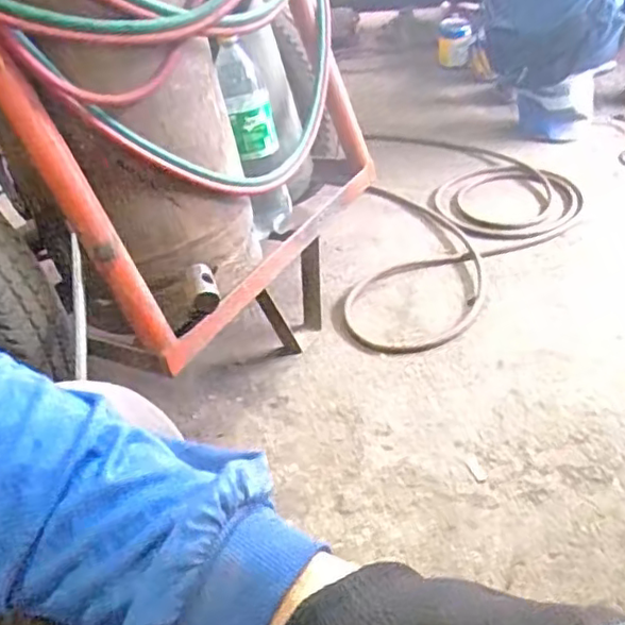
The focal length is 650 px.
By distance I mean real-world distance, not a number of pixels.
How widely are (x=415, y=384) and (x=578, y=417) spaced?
25.4 centimetres

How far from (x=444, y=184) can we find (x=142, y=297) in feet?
3.21

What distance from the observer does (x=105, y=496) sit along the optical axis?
256 mm

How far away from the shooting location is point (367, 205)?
5.076 ft

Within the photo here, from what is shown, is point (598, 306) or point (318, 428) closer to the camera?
point (318, 428)

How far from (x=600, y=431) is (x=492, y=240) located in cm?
54.3

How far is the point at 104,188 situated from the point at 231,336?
1.517 feet

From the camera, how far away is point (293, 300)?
52.22 inches

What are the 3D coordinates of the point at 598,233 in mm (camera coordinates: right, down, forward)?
(609, -168, 1390)

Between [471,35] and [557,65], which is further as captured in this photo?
[471,35]

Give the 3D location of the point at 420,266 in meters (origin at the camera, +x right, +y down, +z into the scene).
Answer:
(0.225, -0.096, 1.362)

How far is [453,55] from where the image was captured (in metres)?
2.28

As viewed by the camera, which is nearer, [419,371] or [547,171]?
[419,371]

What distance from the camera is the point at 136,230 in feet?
3.01

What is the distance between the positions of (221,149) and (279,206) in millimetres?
261

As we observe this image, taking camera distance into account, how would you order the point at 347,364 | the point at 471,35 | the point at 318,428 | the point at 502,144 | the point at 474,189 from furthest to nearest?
the point at 471,35 → the point at 502,144 → the point at 474,189 → the point at 347,364 → the point at 318,428

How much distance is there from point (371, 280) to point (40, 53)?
0.79 metres

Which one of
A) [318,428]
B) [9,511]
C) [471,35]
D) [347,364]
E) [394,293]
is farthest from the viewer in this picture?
[471,35]

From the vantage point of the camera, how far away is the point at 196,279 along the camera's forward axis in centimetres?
89.6

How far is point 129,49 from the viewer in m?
0.75

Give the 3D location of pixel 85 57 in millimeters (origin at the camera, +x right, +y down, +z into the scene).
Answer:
(-255, -287, 736)

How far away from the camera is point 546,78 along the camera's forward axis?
1.67 metres

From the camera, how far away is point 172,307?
90.8cm
